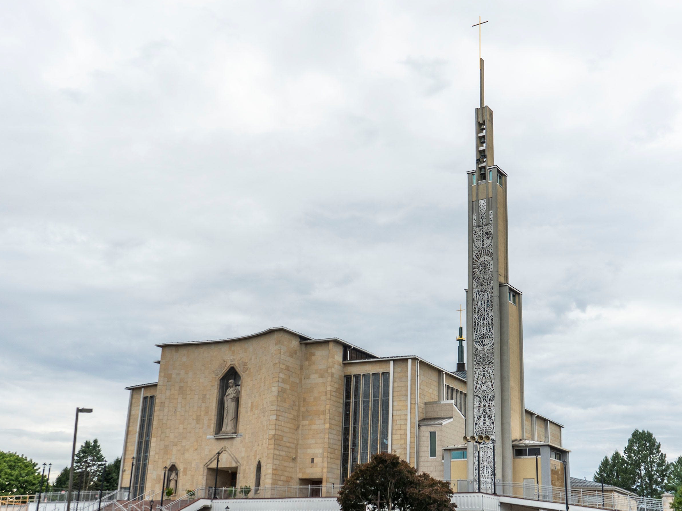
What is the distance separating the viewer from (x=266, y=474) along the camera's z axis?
52064 millimetres

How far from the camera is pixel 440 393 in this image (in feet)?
190

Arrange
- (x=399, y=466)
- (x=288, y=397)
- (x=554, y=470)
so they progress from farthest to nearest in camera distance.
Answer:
(x=288, y=397)
(x=554, y=470)
(x=399, y=466)

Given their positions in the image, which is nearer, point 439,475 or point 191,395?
point 439,475

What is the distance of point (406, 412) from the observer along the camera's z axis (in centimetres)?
5357

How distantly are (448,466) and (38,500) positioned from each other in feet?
91.0

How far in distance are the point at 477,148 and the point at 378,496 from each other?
28019 mm

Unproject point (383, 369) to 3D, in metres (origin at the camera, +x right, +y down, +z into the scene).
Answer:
(3.29, 8.90, 55.90)

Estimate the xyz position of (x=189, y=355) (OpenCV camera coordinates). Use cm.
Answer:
(-1295, 859, 6175)

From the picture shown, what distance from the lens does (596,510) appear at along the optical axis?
4204 centimetres

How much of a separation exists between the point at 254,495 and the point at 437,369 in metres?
17.4

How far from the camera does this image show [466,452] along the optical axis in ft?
157

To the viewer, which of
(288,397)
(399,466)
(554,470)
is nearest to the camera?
(399,466)

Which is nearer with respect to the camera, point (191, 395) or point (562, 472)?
point (562, 472)

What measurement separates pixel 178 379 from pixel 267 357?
9558mm

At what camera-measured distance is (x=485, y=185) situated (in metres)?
52.3

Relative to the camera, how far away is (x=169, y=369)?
6189 centimetres

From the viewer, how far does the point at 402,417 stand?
53669mm

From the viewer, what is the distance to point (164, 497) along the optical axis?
56171 millimetres

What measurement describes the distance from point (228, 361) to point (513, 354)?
23932 mm

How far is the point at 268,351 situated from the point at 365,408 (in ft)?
28.7

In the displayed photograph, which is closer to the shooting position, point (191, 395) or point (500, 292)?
point (500, 292)

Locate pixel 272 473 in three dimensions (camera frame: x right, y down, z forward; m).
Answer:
(-4.96, 15.76, 51.90)
